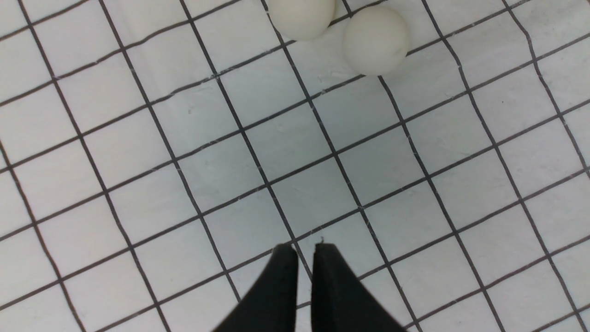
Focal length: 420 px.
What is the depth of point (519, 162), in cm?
26.7
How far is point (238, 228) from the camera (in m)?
0.261
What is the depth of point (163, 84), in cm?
26.5
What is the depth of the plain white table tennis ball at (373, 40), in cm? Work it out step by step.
True span ≈ 3.8 cm
Edges: (343, 40), (409, 40)
Span in pixels = 409 - 343 = 66 px
Depth = focal length * true span / span in pixels = 420 * 3.8 / 66 = 24.2 cm
